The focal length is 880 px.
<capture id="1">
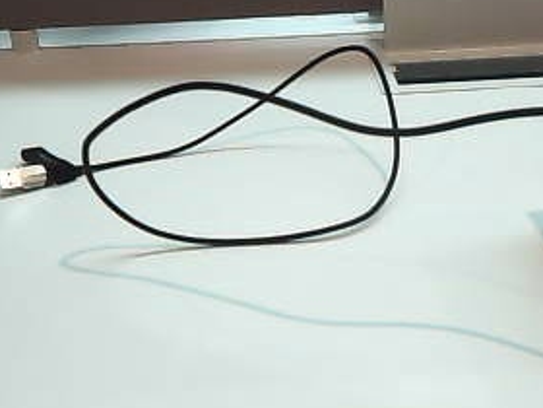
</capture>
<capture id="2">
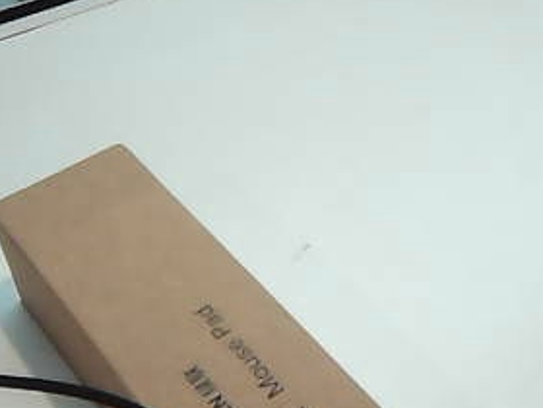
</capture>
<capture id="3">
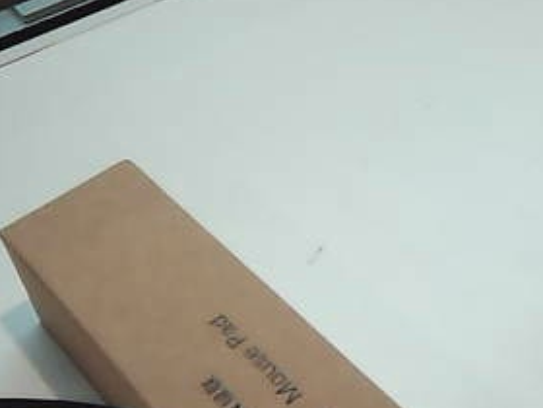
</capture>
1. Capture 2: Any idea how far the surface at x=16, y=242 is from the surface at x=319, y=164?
about 7.2 inches
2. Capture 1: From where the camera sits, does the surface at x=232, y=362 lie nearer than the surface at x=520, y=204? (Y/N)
Y
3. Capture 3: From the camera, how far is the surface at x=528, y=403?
about 14.5 inches
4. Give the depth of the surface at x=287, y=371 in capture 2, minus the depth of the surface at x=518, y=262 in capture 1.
-5.1 inches
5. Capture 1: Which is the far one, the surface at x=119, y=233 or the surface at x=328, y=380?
the surface at x=119, y=233
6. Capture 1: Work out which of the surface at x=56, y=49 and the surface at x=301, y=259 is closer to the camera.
the surface at x=301, y=259
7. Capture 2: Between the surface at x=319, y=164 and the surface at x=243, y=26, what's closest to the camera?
the surface at x=319, y=164
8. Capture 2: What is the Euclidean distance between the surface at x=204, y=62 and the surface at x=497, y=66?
about 7.2 inches
